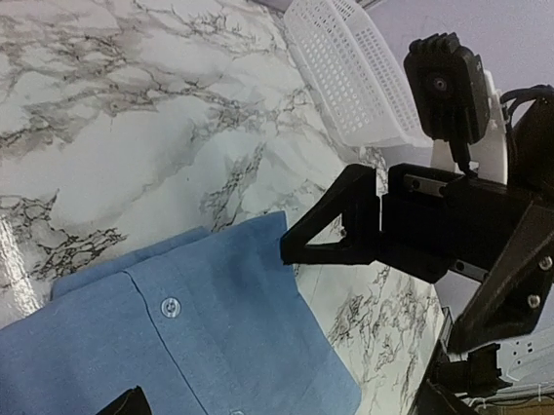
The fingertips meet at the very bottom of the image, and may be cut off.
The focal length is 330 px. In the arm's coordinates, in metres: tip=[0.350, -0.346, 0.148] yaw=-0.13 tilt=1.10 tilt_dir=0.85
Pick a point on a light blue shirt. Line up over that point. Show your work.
Light blue shirt: at (198, 319)
Spot straight below the gripper: (125, 384)
Offset right in the image ≈ 0.031 m
Offset up in the image ≈ 0.045 m
Image right, in the arm's axes = (cos(yaw), sin(yaw)) = (cos(-0.13), sin(-0.13)) = (0.992, -0.130)
Image up, in the arm's axes = (-sin(yaw), cos(yaw)) = (0.130, 0.992)
Move = offset right · image right + offset up · image up = 0.031 · (0.992, -0.130) + 0.045 · (0.130, 0.992) = (0.037, 0.041) m
Target = tip + move = (0.350, -0.346) + (0.037, 0.041) = (0.387, -0.305) m
Distance to move = √(0.037² + 0.041²) = 0.055 m
Lined up before moving (within 0.02 m)? 0.055 ≥ 0.02, so no
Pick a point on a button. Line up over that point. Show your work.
Button: at (170, 307)
Spot straight below the gripper: (125, 384)
Offset right in the image ≈ 0.012 m
Offset up in the image ≈ 0.050 m
Image right, in the arm's axes = (cos(yaw), sin(yaw)) = (cos(-0.13), sin(-0.13)) = (0.992, -0.130)
Image up, in the arm's axes = (-sin(yaw), cos(yaw)) = (0.130, 0.992)
Move = offset right · image right + offset up · image up = 0.012 · (0.992, -0.130) + 0.050 · (0.130, 0.992) = (0.018, 0.048) m
Target = tip + move = (0.350, -0.346) + (0.018, 0.048) = (0.368, -0.298) m
Distance to move = √(0.018² + 0.048²) = 0.051 m
Lined up before moving (within 0.02 m)? 0.051 ≥ 0.02, so no
